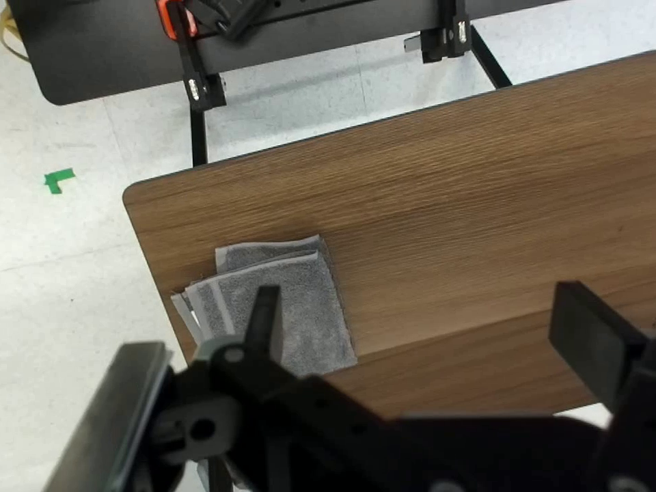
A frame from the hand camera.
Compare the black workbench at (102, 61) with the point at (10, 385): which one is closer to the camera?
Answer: The black workbench at (102, 61).
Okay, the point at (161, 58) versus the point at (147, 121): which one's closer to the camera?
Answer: The point at (161, 58).
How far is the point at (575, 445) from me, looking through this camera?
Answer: 9 centimeters.
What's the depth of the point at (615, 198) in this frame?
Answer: 58 centimeters.
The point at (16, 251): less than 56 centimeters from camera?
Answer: No.
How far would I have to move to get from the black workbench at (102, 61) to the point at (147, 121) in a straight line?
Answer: 54 centimeters.
